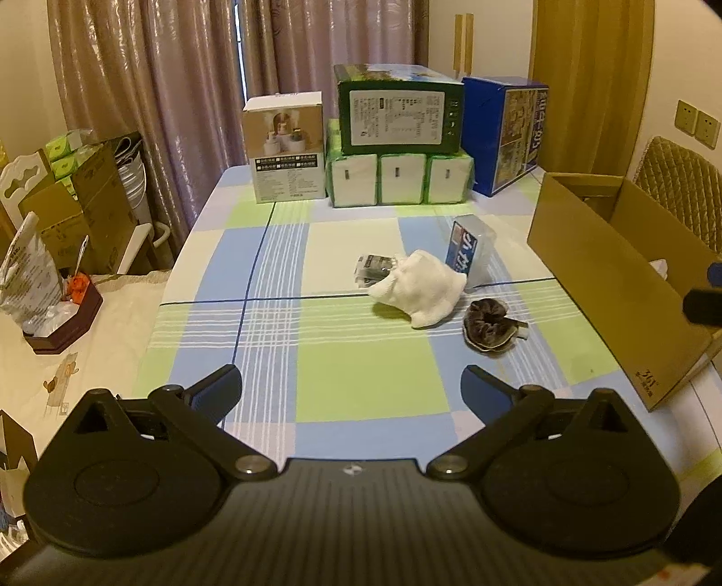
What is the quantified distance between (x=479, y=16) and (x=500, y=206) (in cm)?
72.5

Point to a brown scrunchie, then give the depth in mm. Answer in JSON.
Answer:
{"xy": [490, 324], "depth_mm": 347}

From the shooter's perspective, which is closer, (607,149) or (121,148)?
(607,149)

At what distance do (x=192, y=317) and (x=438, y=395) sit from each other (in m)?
0.314

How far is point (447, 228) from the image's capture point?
53.8cm

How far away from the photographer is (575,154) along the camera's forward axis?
0.783 metres

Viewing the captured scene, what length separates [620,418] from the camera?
63 mm

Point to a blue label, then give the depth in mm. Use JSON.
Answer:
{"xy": [469, 247], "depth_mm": 394}

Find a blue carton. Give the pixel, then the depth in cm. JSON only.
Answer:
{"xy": [506, 130], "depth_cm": 54.0}

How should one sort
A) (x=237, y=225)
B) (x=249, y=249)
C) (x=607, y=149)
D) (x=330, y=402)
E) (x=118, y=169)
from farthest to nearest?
(x=118, y=169) > (x=607, y=149) > (x=237, y=225) > (x=249, y=249) > (x=330, y=402)

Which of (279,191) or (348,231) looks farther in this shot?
(279,191)

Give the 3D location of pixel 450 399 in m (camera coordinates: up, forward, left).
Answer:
(-0.113, 0.315, -0.098)

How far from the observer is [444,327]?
38.7cm

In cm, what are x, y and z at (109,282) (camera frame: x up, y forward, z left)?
(1.1, 88.2, 78.0)

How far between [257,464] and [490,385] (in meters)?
0.083

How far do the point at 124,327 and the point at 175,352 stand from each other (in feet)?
1.788

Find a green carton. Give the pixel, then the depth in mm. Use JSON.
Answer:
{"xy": [400, 112], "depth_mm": 482}

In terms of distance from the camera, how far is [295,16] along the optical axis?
1.082 metres

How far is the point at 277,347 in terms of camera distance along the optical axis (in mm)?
371

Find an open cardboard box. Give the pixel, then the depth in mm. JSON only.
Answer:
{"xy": [609, 288], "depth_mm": 328}

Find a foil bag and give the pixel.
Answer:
(31, 274)

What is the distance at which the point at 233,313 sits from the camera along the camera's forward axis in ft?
1.340

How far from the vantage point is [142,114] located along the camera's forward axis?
1.198 meters
